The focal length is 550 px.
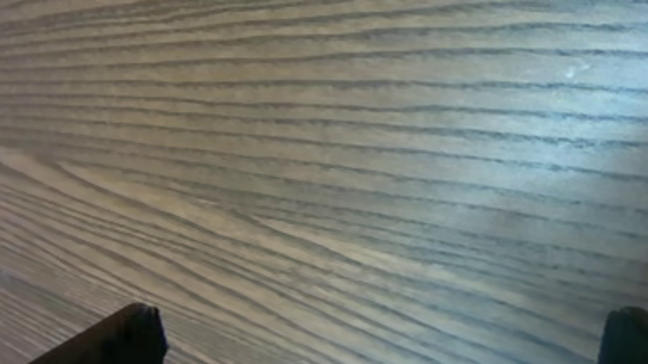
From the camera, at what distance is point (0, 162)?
34.9 cm

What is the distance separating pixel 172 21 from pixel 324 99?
9.5cm

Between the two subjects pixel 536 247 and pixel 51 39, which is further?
pixel 51 39

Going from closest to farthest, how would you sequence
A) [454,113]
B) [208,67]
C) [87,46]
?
[454,113] → [208,67] → [87,46]

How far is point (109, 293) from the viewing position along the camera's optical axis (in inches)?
11.98

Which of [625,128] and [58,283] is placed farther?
[58,283]

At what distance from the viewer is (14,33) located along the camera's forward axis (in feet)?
1.107

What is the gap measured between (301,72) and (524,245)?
0.114 metres

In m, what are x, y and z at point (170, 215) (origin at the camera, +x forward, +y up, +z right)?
(0.278, -0.015, -0.073)

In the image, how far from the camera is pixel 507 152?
0.191 m

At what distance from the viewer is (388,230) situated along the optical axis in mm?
218

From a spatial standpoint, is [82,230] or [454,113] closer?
[454,113]

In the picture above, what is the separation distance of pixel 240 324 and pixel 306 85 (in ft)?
0.366

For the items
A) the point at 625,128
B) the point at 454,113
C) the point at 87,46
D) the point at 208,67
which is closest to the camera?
the point at 625,128

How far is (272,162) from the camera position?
24.5 cm

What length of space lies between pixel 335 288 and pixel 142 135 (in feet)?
0.423

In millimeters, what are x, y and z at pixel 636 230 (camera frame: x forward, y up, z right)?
(171, -16, 101)

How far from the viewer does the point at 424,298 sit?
21.2 centimetres

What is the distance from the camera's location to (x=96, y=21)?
0.984ft

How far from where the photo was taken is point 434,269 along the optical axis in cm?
20.9

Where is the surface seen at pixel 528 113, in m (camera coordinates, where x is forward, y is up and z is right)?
(0.186, 0.024, 0.072)

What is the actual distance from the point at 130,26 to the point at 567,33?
214 mm

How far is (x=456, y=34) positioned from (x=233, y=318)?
159 millimetres
